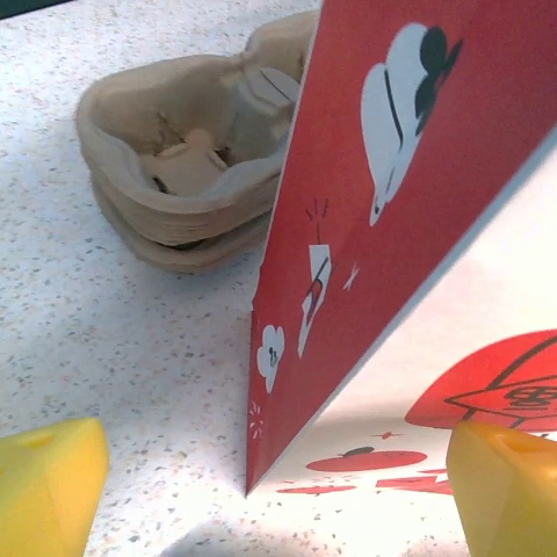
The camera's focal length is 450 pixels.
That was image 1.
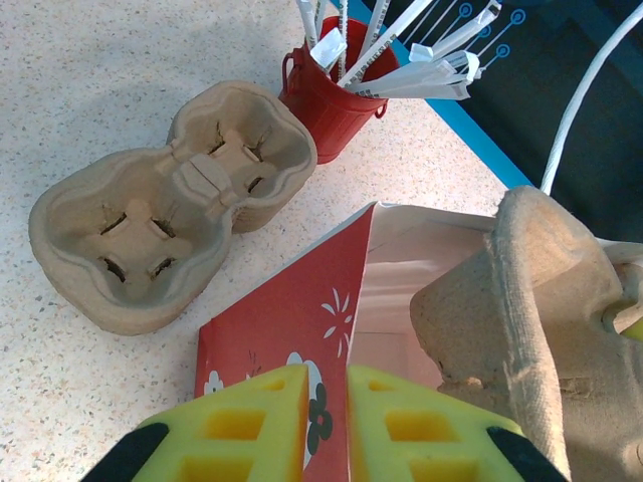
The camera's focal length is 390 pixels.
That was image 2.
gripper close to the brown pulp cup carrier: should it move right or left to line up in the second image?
left

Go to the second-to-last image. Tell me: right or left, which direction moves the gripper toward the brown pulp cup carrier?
left

